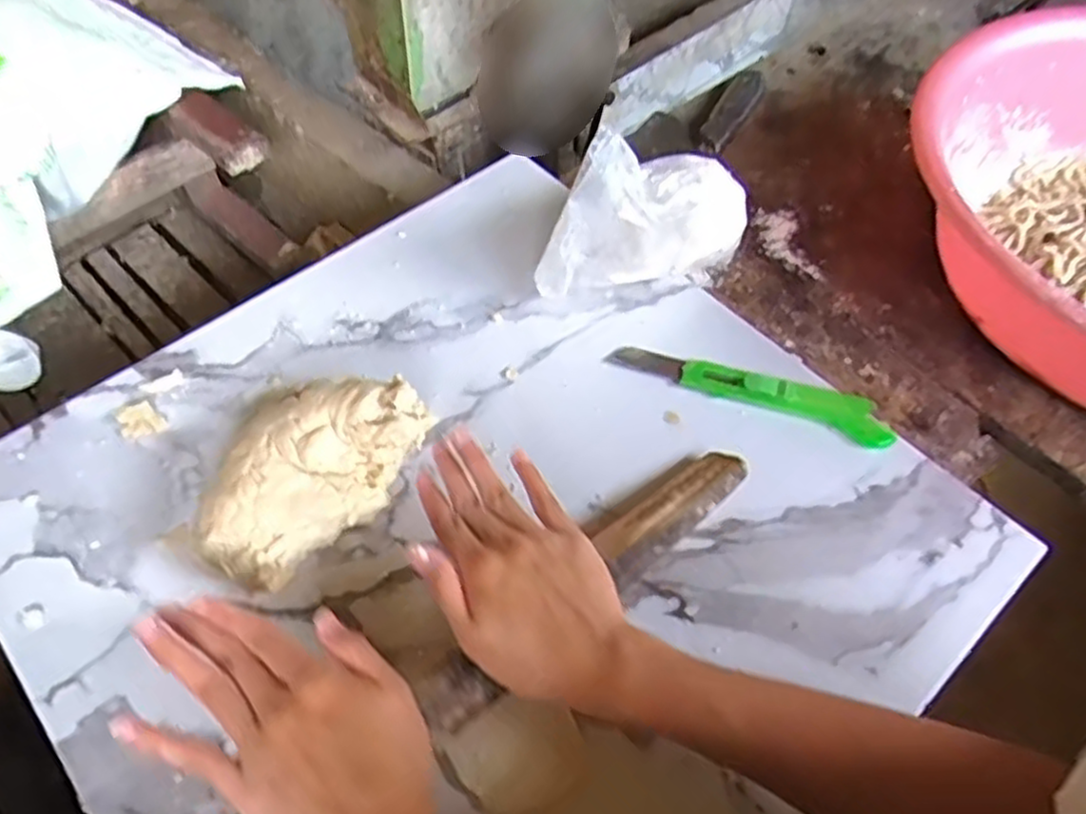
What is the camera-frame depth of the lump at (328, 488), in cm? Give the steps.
Edges: (367, 378), (245, 585)
Actual size across the view ~ 14.4 cm
Apparent size = sqrt((367 - 245)**2 + (585 - 378)**2) = 240 px
Focal length ~ 760 px
Depth = focal length * actual size / apparent size = 760 * 14.4 / 240 = 45.6 cm
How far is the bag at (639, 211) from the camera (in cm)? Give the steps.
Edges: (556, 223), (747, 222)
Actual size across the view ~ 13.5 cm
Apparent size = sqrt((747 - 556)**2 + (223 - 222)**2) = 191 px
Depth = focal length * actual size / apparent size = 760 * 13.5 / 191 = 53.7 cm
